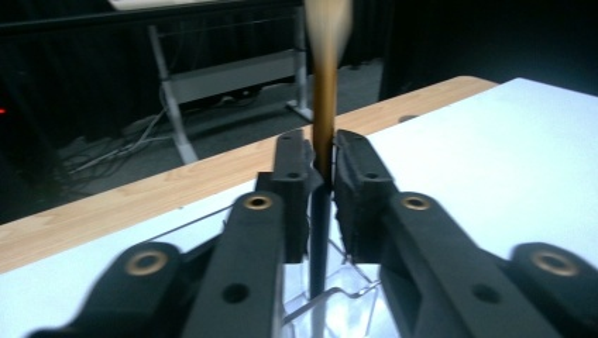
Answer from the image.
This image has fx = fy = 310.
Estimate how far from the lens the surface at column 222, row 83 is. Give it in cm. No need to be exact. Reply in plain English.
Looks like 169 centimeters.
Point to the brown stick, then give the depth in cm.
column 323, row 134, 11 centimeters
closer to camera: the surface at column 14, row 226 or the surface at column 52, row 106? Reply in plain English.
The surface at column 14, row 226 is nearer.
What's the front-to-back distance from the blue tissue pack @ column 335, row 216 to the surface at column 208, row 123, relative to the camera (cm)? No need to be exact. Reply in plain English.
I don't see the blue tissue pack anywhere in the frame.
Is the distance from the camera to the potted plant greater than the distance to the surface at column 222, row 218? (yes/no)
I don't see a potted plant.
